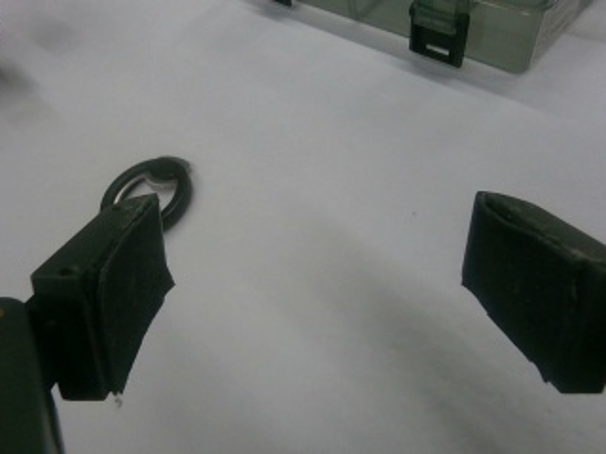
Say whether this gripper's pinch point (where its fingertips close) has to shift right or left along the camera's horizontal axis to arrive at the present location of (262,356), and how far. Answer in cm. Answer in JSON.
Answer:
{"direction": "left", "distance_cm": 1.9}

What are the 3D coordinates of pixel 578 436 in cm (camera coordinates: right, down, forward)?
(7.5, 5.7, 11.5)

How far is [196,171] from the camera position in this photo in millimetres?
204

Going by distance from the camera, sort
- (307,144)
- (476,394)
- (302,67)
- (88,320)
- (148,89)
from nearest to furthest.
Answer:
(88,320)
(476,394)
(307,144)
(302,67)
(148,89)

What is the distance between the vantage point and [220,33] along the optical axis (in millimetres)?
262

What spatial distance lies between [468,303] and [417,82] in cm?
11.2

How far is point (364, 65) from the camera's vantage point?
0.701ft

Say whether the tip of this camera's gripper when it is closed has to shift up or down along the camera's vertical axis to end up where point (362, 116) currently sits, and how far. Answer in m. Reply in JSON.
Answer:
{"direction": "up", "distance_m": 0.059}

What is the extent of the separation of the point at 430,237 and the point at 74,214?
175 millimetres

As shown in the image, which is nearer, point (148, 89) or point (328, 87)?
point (328, 87)

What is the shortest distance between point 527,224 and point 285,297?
3.72 inches

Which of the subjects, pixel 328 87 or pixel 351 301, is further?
pixel 328 87

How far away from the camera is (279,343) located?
148 mm

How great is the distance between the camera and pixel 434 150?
17.7 cm

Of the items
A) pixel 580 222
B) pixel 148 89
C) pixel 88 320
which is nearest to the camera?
pixel 88 320

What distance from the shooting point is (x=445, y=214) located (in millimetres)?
160

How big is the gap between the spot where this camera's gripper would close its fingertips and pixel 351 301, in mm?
45

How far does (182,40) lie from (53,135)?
0.103 meters

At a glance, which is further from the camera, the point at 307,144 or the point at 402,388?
the point at 307,144

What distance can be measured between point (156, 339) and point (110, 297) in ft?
0.321

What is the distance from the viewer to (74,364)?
2.72 inches

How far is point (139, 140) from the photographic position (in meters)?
0.227

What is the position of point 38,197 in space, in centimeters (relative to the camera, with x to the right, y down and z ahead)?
(-14.9, -1.7, 22.4)

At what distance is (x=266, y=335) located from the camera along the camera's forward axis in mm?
151

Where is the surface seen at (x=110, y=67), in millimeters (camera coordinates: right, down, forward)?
(-133, -111, 277)

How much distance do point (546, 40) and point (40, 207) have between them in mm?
262

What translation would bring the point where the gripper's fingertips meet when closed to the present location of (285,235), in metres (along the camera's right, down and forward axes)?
(-0.012, -0.003, 0.059)
